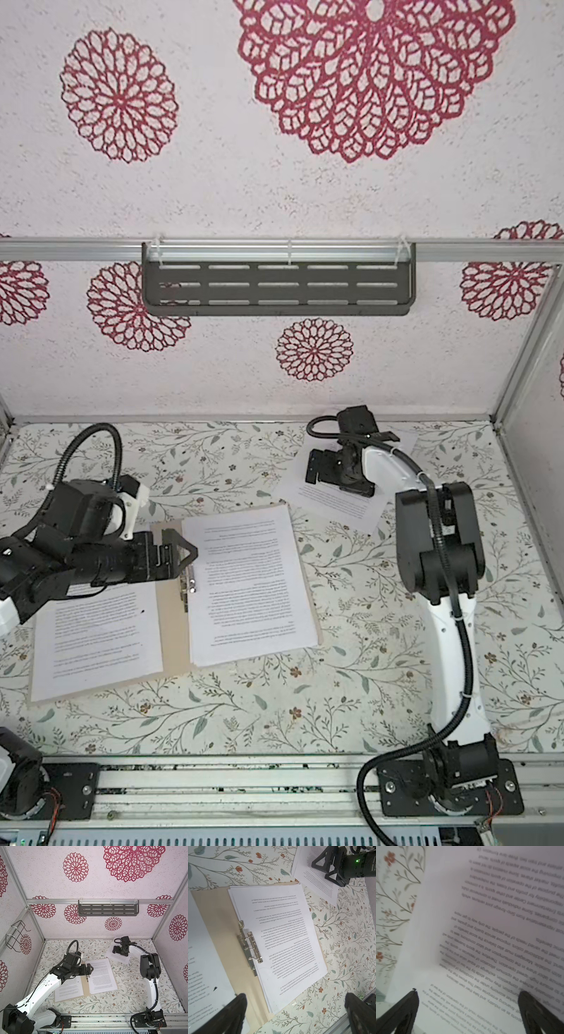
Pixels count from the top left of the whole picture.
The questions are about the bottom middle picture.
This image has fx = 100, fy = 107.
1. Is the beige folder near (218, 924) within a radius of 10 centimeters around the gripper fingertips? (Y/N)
N.
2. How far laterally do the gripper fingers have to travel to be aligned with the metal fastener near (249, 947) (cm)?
Left by 10.9 centimeters.
